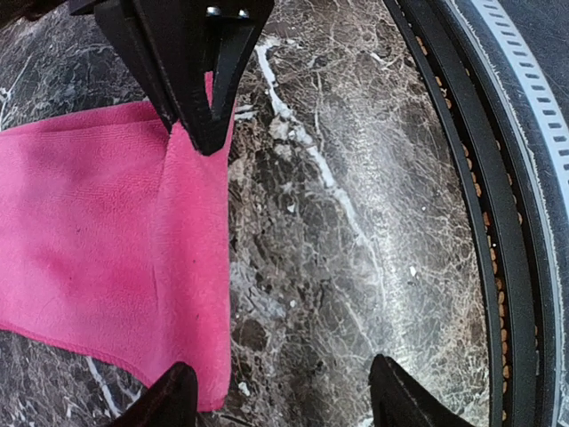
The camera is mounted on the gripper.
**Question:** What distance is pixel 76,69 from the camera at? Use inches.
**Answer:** Looks like 7.2 in.

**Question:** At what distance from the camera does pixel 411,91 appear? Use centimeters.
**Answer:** It's 16.6 cm away.

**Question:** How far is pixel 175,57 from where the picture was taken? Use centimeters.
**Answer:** Roughly 9.1 cm.

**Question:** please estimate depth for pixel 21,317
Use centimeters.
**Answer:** Roughly 13.4 cm from the viewpoint.

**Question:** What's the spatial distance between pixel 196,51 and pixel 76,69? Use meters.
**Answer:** Roughly 0.167 m in a straight line.

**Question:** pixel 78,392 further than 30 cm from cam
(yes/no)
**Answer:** no

